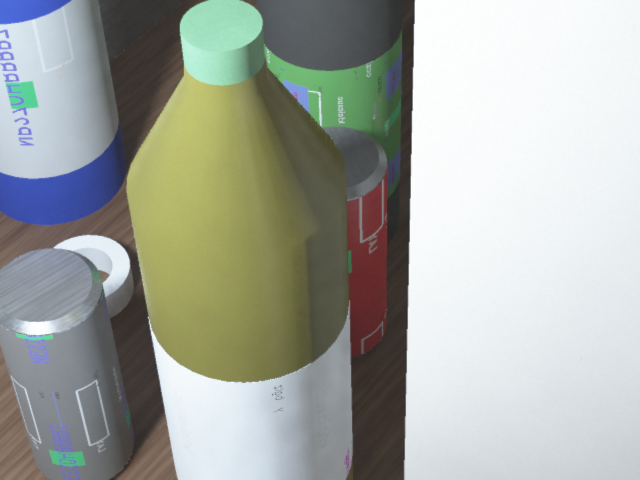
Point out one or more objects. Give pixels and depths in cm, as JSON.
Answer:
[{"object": "bottle", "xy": [245, 264], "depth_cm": 57.5}]

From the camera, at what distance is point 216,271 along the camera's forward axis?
22.75 inches

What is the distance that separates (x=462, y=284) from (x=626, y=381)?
0.057 metres

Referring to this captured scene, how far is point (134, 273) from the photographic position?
87.9 centimetres

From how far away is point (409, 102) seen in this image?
0.972 m

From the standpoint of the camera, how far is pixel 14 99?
832 mm

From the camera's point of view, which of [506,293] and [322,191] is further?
[322,191]

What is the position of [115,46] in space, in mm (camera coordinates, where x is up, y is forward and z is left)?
(176, 1370, 186)

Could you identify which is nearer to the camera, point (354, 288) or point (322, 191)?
point (322, 191)

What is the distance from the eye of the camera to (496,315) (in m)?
0.431

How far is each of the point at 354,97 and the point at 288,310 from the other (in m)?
0.211

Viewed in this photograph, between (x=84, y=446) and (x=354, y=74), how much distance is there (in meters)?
0.233

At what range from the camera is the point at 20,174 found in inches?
34.52

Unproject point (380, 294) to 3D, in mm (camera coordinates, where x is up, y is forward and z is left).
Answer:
(-29, 805, -32)

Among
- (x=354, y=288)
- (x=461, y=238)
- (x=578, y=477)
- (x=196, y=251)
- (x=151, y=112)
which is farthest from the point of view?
(x=151, y=112)

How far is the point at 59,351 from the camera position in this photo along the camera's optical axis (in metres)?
0.693

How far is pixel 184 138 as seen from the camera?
1.844 feet

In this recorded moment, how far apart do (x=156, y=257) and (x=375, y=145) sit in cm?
19.4
